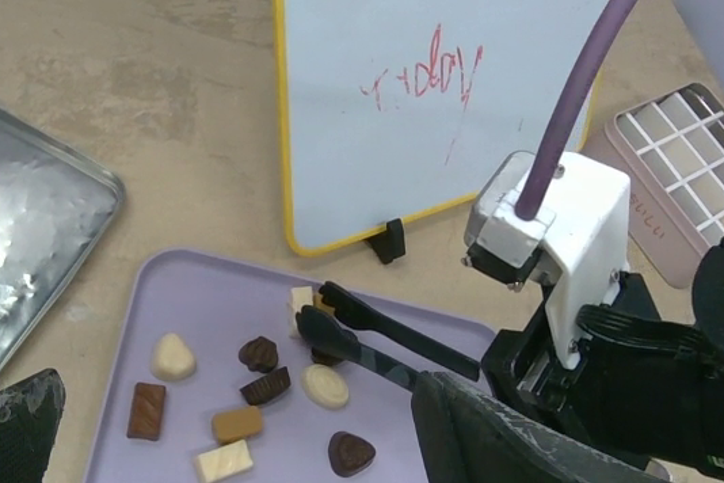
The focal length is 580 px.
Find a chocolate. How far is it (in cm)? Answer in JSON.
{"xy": [266, 388], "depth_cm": 39.6}
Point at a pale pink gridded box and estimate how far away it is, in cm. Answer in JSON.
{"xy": [705, 177], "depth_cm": 59.0}
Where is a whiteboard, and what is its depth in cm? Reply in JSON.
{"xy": [430, 41], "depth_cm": 41.5}
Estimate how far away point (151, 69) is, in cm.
50.4
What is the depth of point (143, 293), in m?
0.416
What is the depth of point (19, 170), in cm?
42.7
